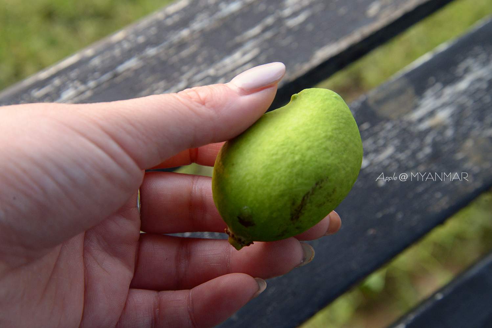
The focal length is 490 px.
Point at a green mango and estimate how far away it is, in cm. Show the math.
Position in the image: (287, 169)
Endpoints: (227, 229), (347, 108)
Size in pixels = sqrt((347 - 227)^2 + (229 - 108)^2) = 170 px
Real size: about 4.8 cm
Distance = focal length * real size / size in pixels = 490 * 4.8 / 170 = 13.8 cm
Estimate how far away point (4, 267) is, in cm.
13.7
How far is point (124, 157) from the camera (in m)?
0.140
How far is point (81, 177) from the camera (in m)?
0.136
